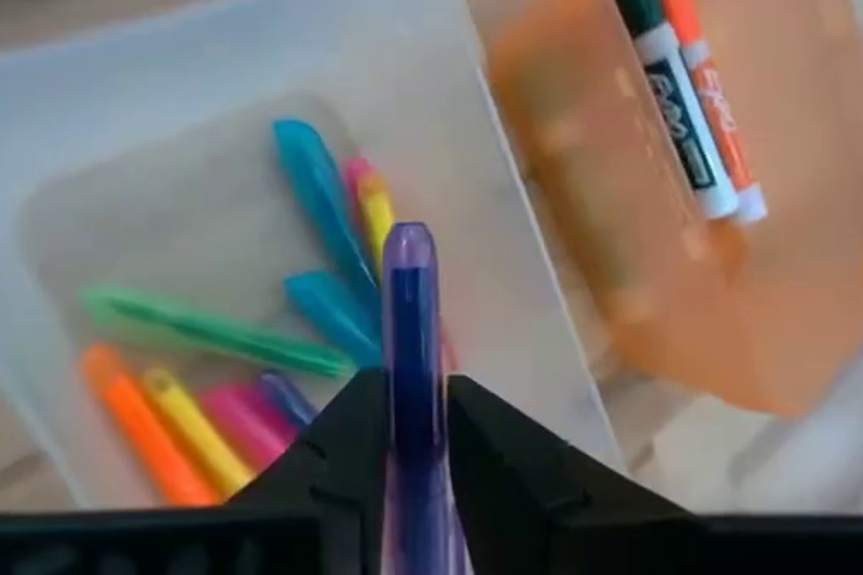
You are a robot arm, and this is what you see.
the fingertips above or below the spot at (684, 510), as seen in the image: Above
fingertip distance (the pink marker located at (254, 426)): 8.7 cm
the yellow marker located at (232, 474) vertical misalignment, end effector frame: 5.5 cm down
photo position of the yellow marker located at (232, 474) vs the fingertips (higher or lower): Lower
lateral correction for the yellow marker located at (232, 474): Left
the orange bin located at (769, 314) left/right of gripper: Right
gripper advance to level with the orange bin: 14.1 cm
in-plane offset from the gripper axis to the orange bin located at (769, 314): 17.3 cm right and 3.7 cm down
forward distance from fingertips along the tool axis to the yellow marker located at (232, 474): 4.8 cm
